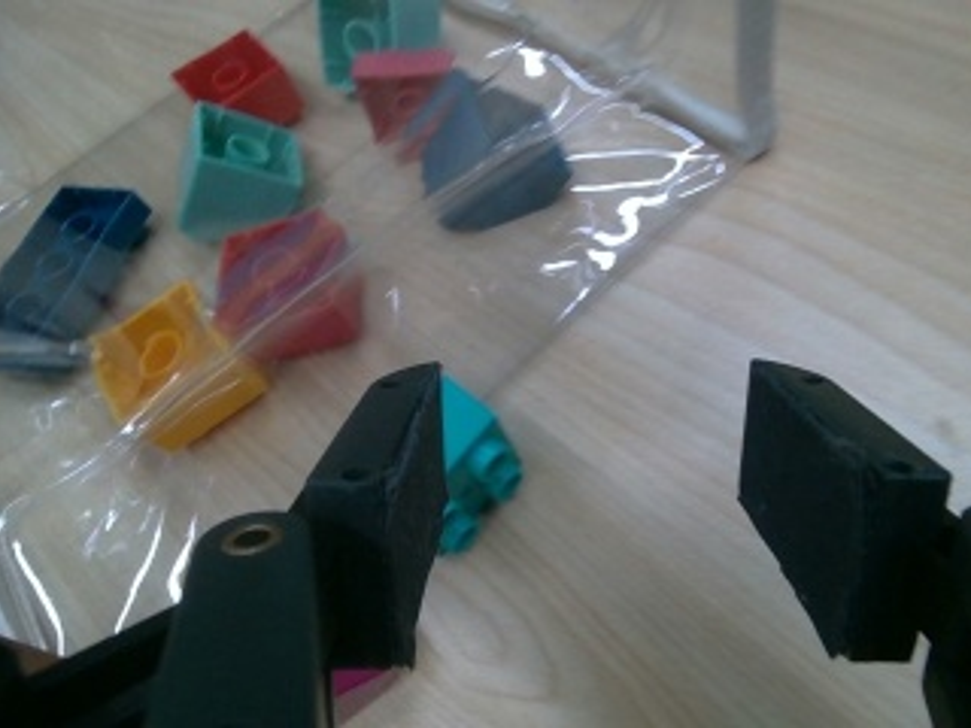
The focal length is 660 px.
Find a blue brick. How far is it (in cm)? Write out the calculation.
Location: (47, 295)
Edge pixels: (3, 368), (111, 189)
Span in pixels = √((111 - 3)² + (368 - 189)²) = 209 px
Real span ≈ 6.6 cm
Depth = focal length × real span / span in pixels = 660 × 6.6 / 209 = 20.8 cm
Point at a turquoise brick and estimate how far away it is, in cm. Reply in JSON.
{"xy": [244, 159], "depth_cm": 20.6}
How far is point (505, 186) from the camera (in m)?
0.201
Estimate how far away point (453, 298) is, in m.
0.193
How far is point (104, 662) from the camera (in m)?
0.061
